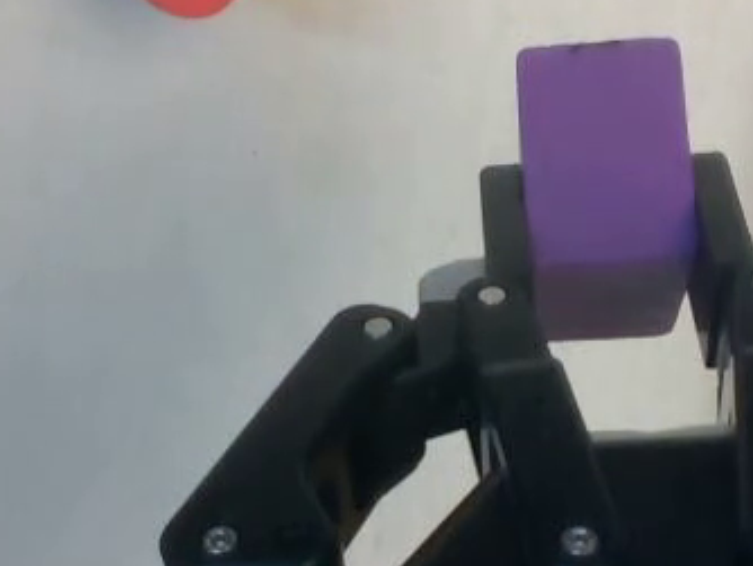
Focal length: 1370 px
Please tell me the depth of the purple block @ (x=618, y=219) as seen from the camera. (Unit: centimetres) 20.3 centimetres
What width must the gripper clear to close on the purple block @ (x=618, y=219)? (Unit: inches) 1.0 inches
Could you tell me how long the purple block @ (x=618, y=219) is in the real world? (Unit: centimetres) 4.5 centimetres
